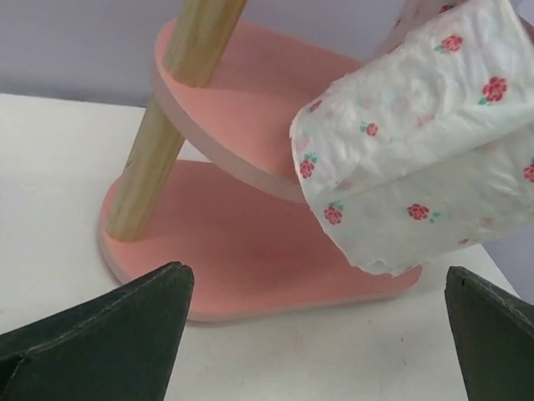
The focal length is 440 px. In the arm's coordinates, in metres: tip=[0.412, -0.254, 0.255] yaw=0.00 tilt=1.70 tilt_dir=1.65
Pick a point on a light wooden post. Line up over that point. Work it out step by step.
Light wooden post: pixel (146, 184)
Spot straight below the gripper: below the image
Offset right in the image ~ -0.071 m
Offset up in the image ~ 0.150 m
Image right, in the arm's axes = (cos(yaw), sin(yaw)) = (cos(0.00), sin(0.00)) = (1.000, 0.000)
Image up, in the arm's axes = (-sin(yaw), cos(yaw)) = (0.000, 1.000)
Move = offset right * image right + offset up * image up = -0.071 * (1.000, 0.000) + 0.150 * (0.000, 1.000) = (-0.071, 0.150) m
Target = tip + move = (0.412, -0.254) + (-0.071, 0.150) = (0.341, -0.104) m
Length of the move = sqrt((-0.071)**2 + 0.150**2) = 0.166 m
Lined up already (within 0.02 m)? 0.166 >= 0.02, so no
